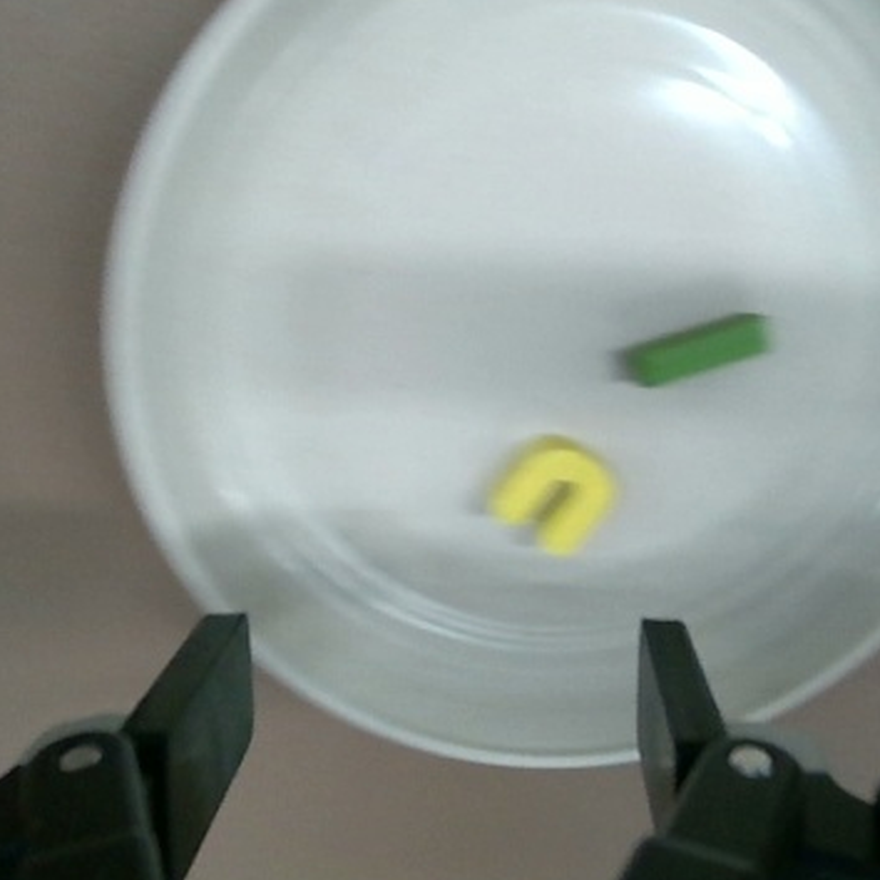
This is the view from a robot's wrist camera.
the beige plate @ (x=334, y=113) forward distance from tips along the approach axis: 4.1 cm
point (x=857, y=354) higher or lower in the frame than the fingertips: higher
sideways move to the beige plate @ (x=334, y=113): 2.5 cm left
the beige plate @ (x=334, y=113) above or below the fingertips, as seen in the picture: above
